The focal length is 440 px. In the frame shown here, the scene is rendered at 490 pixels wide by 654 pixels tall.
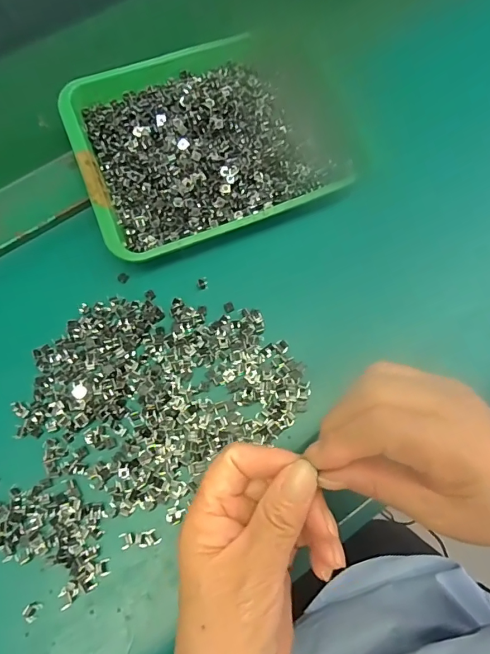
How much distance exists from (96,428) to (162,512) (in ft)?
0.222

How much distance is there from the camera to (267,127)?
1.147 ft

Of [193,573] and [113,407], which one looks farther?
[113,407]

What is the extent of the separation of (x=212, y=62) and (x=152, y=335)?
246mm

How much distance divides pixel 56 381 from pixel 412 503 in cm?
22.9

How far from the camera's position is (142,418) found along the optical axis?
28.9 cm

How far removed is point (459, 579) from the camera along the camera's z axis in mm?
394

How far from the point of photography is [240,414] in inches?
11.35

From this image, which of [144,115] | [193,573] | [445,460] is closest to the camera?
[445,460]

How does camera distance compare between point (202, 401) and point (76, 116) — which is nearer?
point (202, 401)

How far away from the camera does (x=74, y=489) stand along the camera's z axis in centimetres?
27.6

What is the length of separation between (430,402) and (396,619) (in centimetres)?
26.7

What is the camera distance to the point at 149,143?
338 millimetres

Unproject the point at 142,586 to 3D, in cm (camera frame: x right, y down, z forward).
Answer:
(-6.0, 15.0, 25.7)

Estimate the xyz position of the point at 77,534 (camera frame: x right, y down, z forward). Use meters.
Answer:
(-0.100, 0.123, 0.264)

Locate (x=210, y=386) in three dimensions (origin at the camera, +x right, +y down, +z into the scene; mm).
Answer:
(-23, 40, 297)

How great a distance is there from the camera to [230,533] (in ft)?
0.687

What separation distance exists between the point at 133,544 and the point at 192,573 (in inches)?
3.00

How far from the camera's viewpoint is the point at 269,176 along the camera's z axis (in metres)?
0.340

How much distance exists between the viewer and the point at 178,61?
369 mm

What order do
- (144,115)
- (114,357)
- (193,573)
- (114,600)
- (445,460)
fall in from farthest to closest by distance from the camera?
(144,115), (114,357), (114,600), (193,573), (445,460)

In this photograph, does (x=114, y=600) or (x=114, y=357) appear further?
(x=114, y=357)

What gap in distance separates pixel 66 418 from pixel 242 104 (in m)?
0.272
